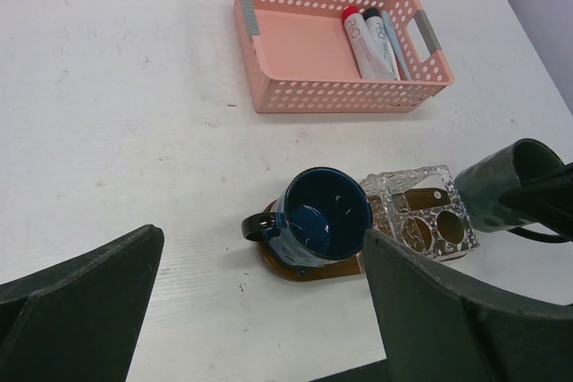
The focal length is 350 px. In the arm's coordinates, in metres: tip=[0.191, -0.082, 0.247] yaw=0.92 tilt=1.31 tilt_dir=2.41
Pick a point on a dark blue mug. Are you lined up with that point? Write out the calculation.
Dark blue mug: pixel (317, 220)
Spot straight below the gripper: (199, 298)
Error right in the image ≈ 0.119 m
Error up in the image ≈ 0.085 m
Image right, in the arm's axes = (cos(yaw), sin(yaw)) = (cos(0.92), sin(0.92)) = (0.606, 0.796)
Image up, in the arm's axes = (-sin(yaw), cos(yaw)) = (-0.796, 0.606)
Move = error right · image right + error up · image up = 0.119 · (0.606, 0.796) + 0.085 · (-0.796, 0.606) = (0.004, 0.146) m
Goal = tip + move = (0.191, -0.082) + (0.004, 0.146) = (0.195, 0.064) m
Distance to move = √(0.004² + 0.146²) = 0.146 m
Lined up (within 0.02 m)? 0.146 ≥ 0.02, so no
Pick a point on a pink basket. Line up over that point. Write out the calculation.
Pink basket: pixel (305, 79)
Spot straight below the gripper: (199, 298)
Error right in the image ≈ 0.092 m
Error up in the image ≈ 0.246 m
Image right, in the arm's axes = (cos(yaw), sin(yaw)) = (cos(0.92), sin(0.92)) = (0.606, 0.796)
Image up, in the arm's axes = (-sin(yaw), cos(yaw)) = (-0.796, 0.606)
Move = error right · image right + error up · image up = 0.092 · (0.606, 0.796) + 0.246 · (-0.796, 0.606) = (-0.140, 0.222) m
Goal = tip + move = (0.191, -0.082) + (-0.140, 0.222) = (0.051, 0.140) m
Distance to move = √((-0.140)² + 0.222²) = 0.262 m
Already lined up (within 0.02 m)? 0.262 ≥ 0.02, so no
